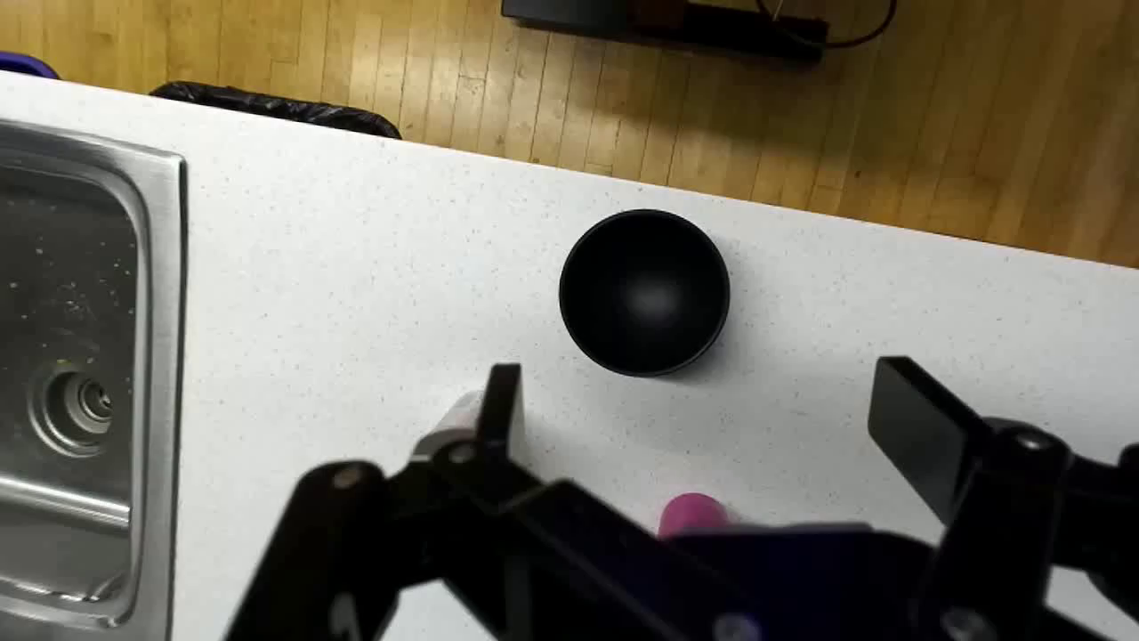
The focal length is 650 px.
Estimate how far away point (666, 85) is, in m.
1.318
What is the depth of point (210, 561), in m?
0.618
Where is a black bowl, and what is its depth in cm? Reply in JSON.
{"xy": [642, 292], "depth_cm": 52.5}
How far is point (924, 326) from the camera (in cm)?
51.2
